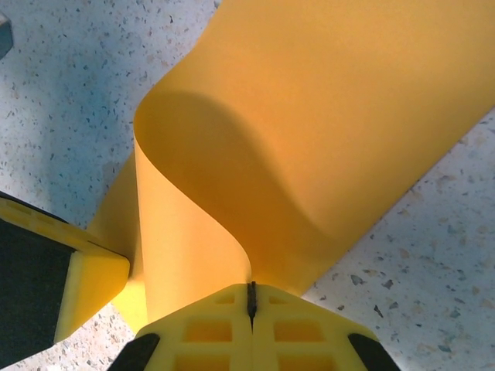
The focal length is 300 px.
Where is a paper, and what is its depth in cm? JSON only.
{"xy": [305, 112], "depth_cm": 10.5}
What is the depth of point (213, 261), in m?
0.102
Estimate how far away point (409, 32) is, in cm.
9.0
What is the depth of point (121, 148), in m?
0.146
